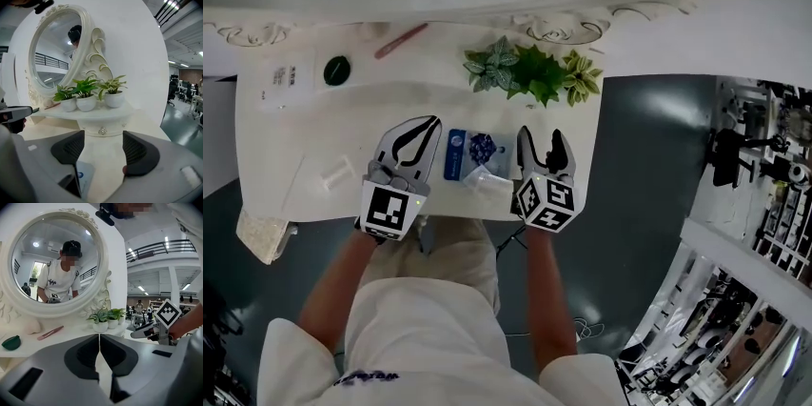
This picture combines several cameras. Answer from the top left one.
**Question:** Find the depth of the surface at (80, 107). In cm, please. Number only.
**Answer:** 16.4

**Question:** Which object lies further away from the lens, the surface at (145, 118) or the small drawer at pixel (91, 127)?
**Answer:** surface at (145, 118)

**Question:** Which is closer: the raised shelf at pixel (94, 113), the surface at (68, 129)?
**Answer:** raised shelf at pixel (94, 113)

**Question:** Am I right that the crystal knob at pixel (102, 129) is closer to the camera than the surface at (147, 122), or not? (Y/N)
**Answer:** Y

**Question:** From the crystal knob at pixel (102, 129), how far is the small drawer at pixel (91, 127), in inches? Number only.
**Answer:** 1.4

